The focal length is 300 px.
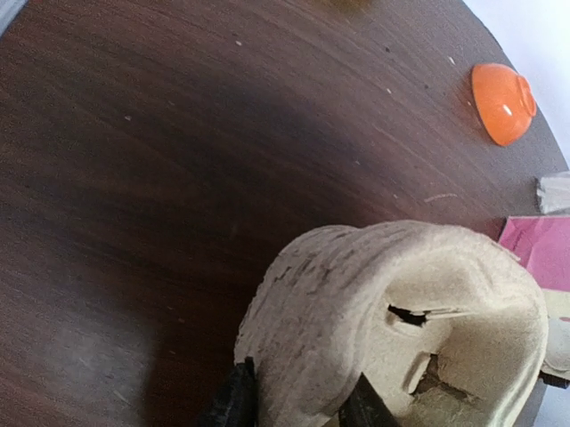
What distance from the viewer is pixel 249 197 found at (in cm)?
17.2

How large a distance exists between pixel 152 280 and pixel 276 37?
0.574ft

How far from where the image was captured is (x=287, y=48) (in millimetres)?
185

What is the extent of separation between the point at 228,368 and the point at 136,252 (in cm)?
8.7

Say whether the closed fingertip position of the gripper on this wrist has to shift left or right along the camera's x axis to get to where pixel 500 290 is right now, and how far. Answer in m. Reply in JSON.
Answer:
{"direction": "right", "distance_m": 0.064}

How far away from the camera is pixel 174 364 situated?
0.488 feet

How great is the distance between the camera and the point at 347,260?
0.245 ft

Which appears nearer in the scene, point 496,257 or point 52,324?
point 496,257

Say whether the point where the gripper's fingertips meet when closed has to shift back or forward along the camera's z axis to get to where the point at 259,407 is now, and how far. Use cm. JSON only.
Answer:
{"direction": "back", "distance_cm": 2.0}

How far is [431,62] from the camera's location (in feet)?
0.860

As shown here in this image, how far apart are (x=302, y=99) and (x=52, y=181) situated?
16.1 cm

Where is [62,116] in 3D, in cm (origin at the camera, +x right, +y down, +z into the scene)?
(-12.5, -5.7, 12.3)

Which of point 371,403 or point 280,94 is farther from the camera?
point 280,94

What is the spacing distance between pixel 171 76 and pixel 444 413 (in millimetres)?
234

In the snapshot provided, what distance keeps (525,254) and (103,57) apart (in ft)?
1.353

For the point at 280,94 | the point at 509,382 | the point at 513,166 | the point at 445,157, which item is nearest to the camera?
the point at 509,382

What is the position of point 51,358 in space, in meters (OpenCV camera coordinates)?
(-0.133, 0.075, 0.116)

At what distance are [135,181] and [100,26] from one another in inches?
4.08

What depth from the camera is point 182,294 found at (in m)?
0.153

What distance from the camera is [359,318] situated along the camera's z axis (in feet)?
0.213

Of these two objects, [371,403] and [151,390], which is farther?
[151,390]

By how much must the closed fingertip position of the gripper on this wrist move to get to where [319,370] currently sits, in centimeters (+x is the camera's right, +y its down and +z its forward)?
(0.5, -1.8, -3.1)

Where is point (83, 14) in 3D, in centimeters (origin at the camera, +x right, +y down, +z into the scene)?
(-12.9, -12.7, 12.2)

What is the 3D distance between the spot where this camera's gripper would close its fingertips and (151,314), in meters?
0.093

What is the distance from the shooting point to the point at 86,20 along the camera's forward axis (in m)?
0.124

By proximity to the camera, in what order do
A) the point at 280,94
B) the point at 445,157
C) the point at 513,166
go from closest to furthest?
1. the point at 280,94
2. the point at 445,157
3. the point at 513,166

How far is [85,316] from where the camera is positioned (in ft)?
0.419
